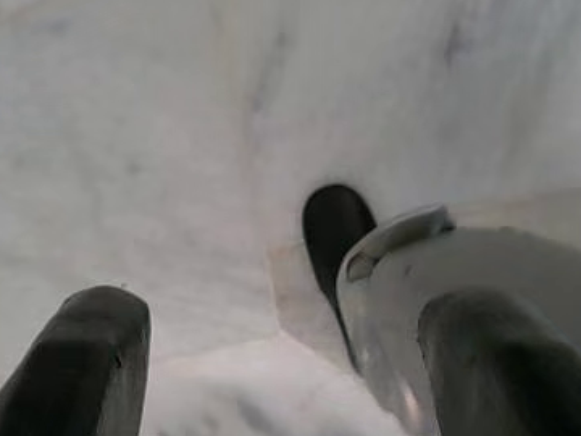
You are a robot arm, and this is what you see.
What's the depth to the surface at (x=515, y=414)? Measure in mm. Approximately 71 millimeters.
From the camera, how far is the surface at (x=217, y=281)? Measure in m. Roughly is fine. Around 0.64 meters.
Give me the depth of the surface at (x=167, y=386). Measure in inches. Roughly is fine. Close to 25 inches.
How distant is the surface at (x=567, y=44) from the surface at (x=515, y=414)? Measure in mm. Roughly 626 millimeters in a straight line.
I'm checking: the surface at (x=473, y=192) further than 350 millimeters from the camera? yes
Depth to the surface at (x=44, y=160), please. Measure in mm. Somewhere near 651 millimeters.
